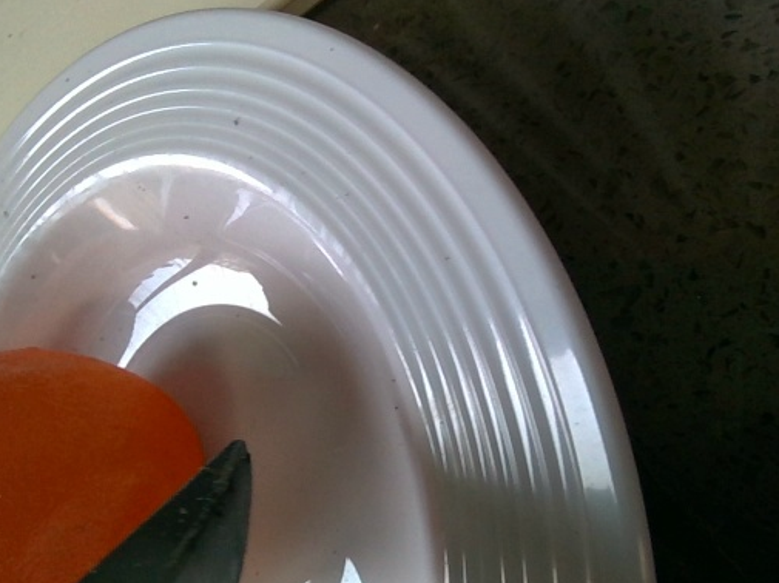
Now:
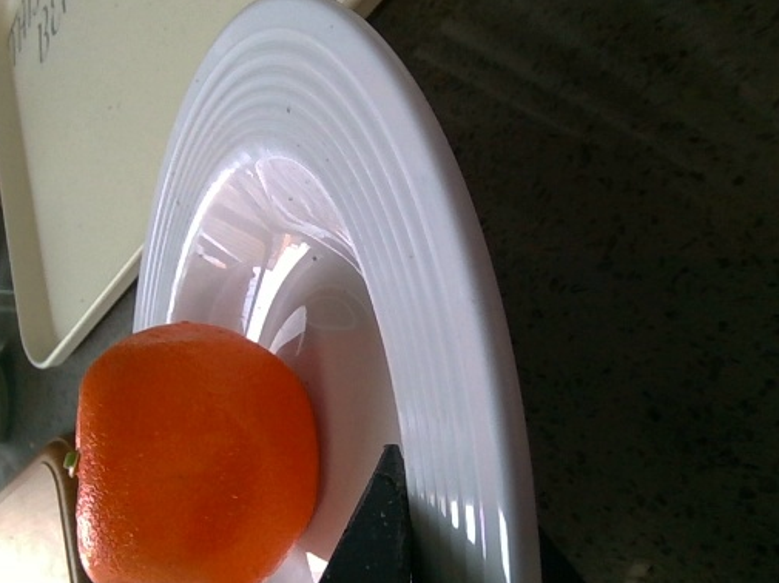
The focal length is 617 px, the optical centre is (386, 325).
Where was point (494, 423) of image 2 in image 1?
moved
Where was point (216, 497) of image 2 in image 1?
out of view
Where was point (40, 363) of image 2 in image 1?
out of view
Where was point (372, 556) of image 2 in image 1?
on the gripper
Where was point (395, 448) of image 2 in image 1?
on the gripper
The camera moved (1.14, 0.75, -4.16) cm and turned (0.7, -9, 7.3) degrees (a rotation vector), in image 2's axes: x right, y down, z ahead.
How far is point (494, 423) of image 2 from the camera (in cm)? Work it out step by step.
Match in image 1: it moved, so can't triangulate
Depth by eye ≈ 6.3 cm
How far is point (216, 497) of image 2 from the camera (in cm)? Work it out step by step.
Match in image 1: out of view, so can't triangulate
Depth by eye ≈ 14.1 cm
